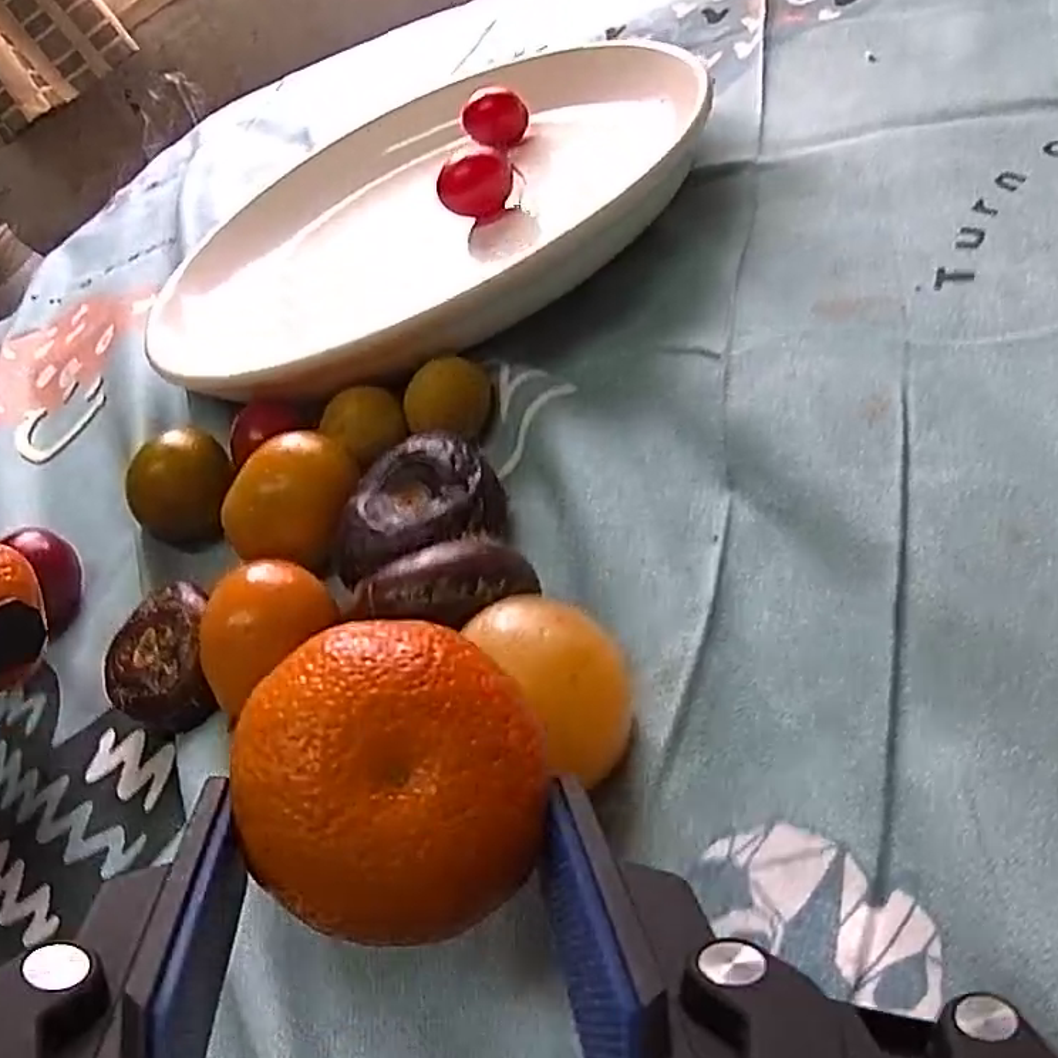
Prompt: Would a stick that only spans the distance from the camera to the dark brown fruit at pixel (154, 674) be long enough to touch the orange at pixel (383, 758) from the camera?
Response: yes

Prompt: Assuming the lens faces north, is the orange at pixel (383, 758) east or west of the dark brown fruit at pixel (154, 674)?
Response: east

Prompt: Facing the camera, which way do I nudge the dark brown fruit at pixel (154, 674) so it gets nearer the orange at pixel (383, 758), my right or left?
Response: left

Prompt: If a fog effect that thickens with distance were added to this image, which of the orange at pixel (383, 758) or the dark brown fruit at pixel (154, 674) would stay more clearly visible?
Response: the orange

